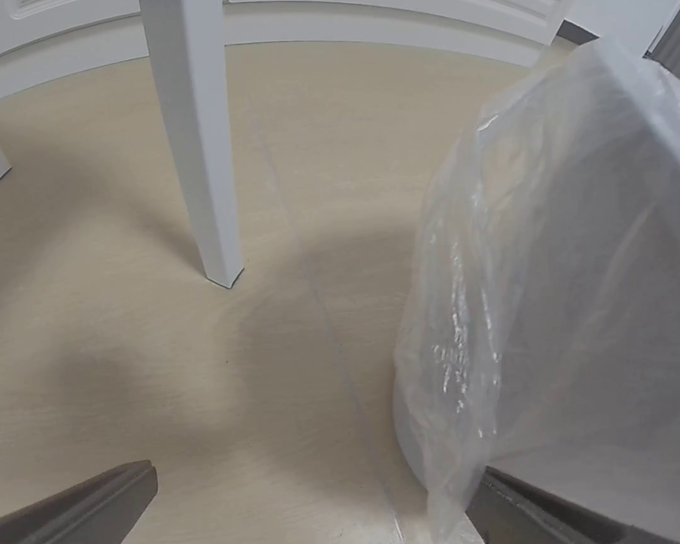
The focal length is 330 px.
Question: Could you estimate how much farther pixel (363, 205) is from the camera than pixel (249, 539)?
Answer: Approximately 182mm

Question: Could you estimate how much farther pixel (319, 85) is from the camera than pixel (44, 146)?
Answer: Approximately 155mm

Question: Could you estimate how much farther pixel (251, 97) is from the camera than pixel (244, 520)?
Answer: Approximately 256mm

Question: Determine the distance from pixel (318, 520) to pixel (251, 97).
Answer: Approximately 508mm

